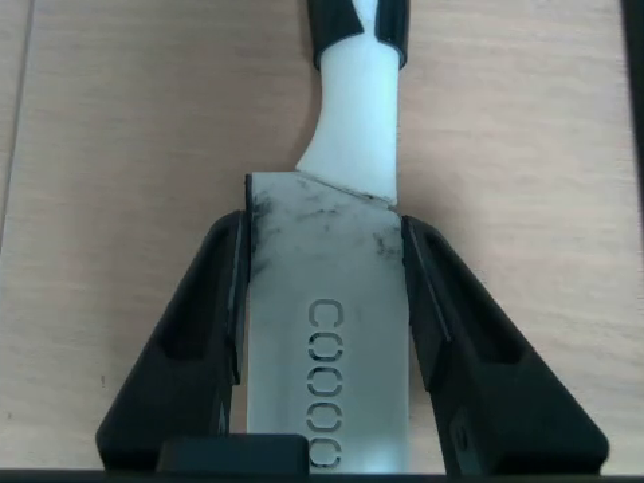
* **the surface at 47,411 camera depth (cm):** 13.6
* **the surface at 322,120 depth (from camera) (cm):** 13.9
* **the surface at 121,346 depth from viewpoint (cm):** 13.9
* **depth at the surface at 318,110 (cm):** 15.4
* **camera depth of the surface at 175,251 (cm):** 14.6
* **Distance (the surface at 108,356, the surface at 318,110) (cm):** 10.9
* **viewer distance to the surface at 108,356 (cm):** 13.9
